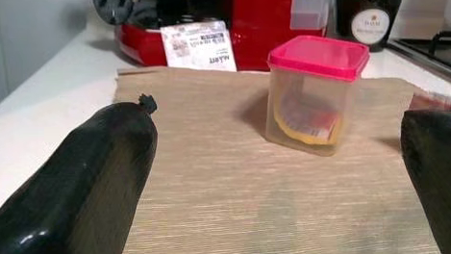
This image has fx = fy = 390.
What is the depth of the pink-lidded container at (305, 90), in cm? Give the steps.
True span ≈ 5.7 cm
Endpoints: (269, 83), (353, 100)
Apparent span = √((353 − 269)² + (100 − 83)²) = 86 px
Distance from the camera = focal length × true span ÷ apparent span = 390 × 5.7 ÷ 86 = 25.8 cm
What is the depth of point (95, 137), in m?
0.073
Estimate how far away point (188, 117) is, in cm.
30.8
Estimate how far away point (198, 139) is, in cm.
27.7
